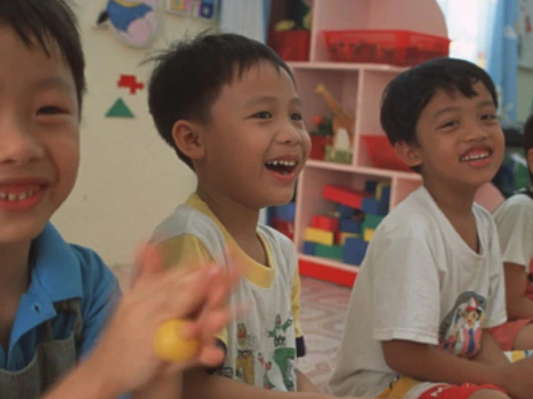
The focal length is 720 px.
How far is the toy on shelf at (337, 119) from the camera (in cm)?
266.0
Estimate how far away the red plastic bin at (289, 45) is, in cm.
273.2
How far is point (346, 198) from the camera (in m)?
2.68
